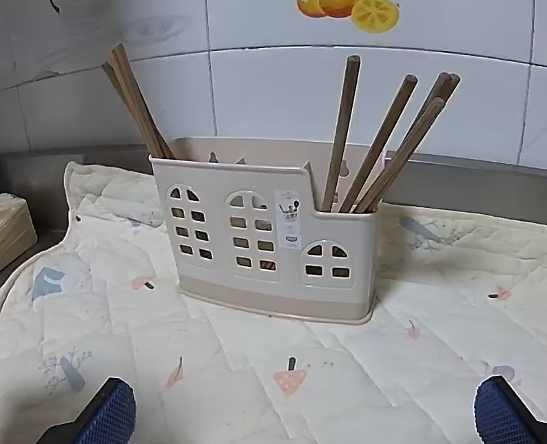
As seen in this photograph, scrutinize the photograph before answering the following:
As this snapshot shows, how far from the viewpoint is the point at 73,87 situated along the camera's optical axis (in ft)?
1.66

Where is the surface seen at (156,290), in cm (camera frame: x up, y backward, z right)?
(-6.8, -42.0, -12.1)

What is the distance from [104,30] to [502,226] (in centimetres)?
50.5

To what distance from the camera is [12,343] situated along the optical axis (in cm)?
35.2

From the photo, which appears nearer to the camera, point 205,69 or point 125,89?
point 125,89

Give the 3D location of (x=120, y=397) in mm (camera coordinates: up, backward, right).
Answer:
(-45, -100, -41)

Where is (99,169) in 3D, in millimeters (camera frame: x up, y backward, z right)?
(67, -490, -214)

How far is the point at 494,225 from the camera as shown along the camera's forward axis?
38.6 centimetres

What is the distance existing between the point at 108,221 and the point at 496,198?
446 millimetres

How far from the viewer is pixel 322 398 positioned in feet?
0.94

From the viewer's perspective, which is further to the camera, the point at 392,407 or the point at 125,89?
the point at 125,89

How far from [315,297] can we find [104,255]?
0.865 feet

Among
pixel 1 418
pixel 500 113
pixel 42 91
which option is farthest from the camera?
pixel 42 91

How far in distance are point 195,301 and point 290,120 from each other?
211 mm

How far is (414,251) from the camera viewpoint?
0.41 metres

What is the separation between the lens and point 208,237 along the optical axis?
1.204 feet

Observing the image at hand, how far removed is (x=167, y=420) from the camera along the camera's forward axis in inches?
10.92

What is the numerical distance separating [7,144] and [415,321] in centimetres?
64.8

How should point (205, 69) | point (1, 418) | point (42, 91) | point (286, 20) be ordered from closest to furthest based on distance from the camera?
point (1, 418)
point (286, 20)
point (205, 69)
point (42, 91)

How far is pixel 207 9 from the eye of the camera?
0.41 metres

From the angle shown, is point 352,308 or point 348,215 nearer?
point 348,215

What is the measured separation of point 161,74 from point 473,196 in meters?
0.37

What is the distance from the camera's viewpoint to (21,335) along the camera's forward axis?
36.2 cm
